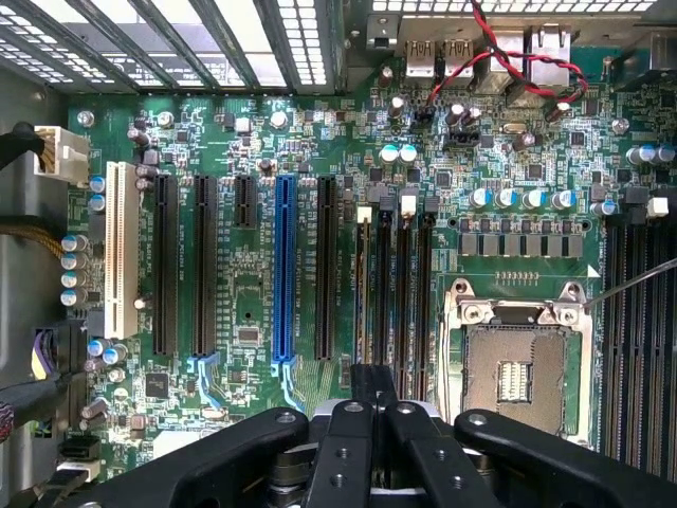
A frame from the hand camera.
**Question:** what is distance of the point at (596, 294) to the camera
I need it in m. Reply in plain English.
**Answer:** The depth is 0.207 m.

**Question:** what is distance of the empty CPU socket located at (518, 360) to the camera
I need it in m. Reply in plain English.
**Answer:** The depth is 0.207 m.

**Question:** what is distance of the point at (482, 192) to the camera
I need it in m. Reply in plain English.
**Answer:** The depth is 0.200 m.

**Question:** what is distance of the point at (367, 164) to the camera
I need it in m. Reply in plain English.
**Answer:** The depth is 0.210 m.

